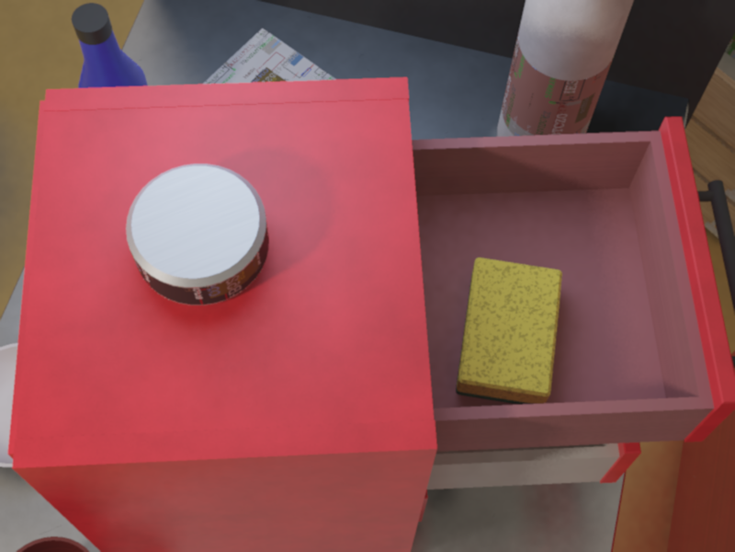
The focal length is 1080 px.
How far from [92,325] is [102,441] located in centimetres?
7.5

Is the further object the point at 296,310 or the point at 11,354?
the point at 11,354

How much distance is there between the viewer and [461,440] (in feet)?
2.36

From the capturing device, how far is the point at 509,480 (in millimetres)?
825

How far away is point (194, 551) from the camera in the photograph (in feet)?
2.84

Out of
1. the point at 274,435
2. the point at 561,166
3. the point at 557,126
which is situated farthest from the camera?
the point at 557,126

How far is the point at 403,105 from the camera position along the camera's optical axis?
73.6 cm

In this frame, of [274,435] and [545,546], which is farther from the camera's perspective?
[545,546]

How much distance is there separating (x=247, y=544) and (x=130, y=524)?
0.11 metres

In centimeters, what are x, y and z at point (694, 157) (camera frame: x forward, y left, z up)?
(193.6, -58.3, 21.1)

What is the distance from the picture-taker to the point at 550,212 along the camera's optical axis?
81.9cm

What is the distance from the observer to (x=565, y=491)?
3.153ft

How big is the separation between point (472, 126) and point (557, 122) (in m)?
0.12

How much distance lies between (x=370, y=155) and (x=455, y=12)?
1.479ft

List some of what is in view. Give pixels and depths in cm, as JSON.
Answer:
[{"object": "sponge", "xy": [509, 332], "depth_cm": 74.7}, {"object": "can", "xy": [198, 234], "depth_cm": 65.3}]

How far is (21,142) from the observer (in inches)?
82.97

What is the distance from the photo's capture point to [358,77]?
114.6 cm

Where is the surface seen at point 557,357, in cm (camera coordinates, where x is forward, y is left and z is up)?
(76.9, -13.4, -5.8)
